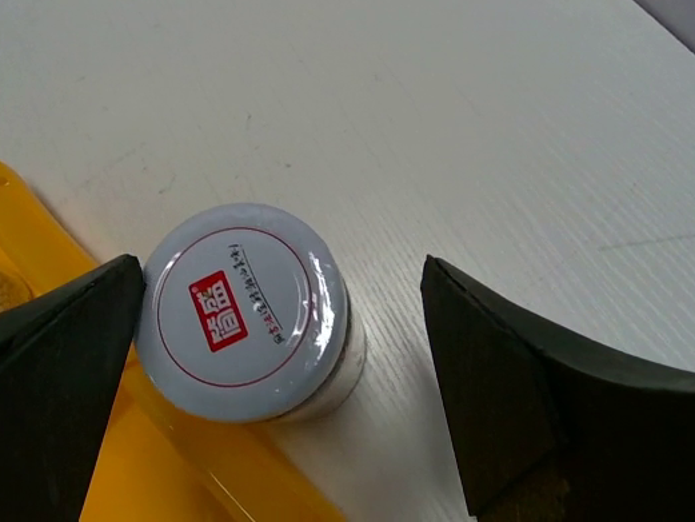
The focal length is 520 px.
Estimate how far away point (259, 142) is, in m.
0.27
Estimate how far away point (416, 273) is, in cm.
23.4
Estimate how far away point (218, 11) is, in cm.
31.0
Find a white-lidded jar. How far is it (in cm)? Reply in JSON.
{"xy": [251, 335], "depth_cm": 14.1}
